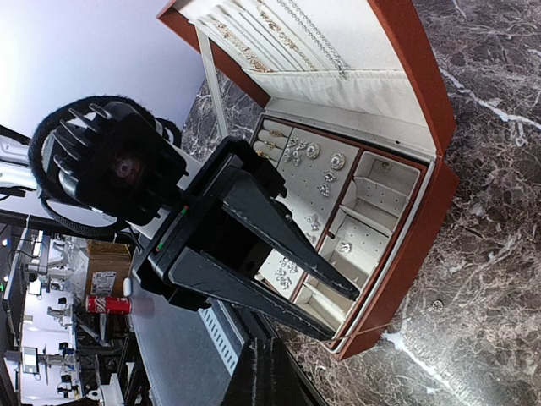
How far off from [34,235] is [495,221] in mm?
1040

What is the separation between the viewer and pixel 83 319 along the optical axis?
3027mm

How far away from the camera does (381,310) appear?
0.674ft

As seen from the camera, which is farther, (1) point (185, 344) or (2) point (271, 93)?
(1) point (185, 344)

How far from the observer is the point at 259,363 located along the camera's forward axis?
0.08 m

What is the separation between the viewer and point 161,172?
0.11 metres

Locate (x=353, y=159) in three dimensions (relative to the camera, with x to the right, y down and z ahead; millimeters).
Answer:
(74, -36, 226)

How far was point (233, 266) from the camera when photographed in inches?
6.67

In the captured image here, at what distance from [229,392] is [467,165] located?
242 millimetres

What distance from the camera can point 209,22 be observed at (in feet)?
0.75

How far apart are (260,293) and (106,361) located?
310.6 cm

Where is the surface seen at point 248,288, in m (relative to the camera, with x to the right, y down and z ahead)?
(-0.006, 0.037, 0.125)

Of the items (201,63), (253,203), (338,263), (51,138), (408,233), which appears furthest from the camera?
(201,63)

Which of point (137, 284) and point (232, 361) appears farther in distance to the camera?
point (137, 284)

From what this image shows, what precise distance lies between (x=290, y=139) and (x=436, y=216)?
0.528 feet

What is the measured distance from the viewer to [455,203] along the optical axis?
0.677 ft

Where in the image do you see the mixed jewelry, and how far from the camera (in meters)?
(313, 150), 0.261 meters

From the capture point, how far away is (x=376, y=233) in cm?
21.4
